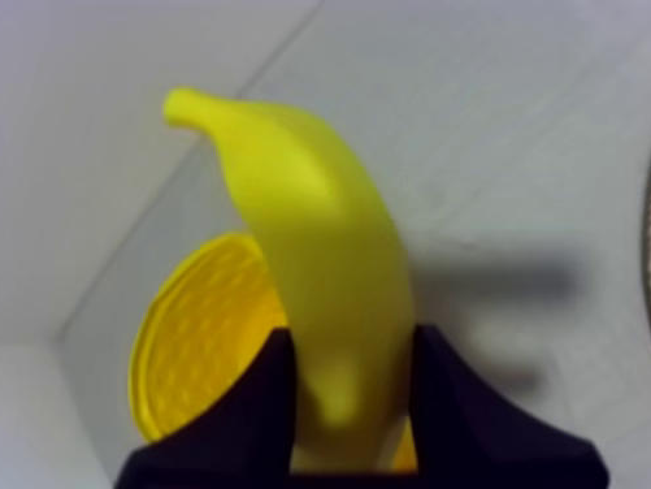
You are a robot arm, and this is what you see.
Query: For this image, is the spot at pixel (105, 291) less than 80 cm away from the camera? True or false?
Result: true
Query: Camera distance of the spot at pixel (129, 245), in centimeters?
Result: 53.3 cm
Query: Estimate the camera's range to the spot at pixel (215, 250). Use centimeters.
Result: 30.5 cm
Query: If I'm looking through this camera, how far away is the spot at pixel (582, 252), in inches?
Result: 11.9 in
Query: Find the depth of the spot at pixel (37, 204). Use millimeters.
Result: 431 mm
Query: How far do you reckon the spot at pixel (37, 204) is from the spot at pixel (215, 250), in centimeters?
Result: 25.2 cm
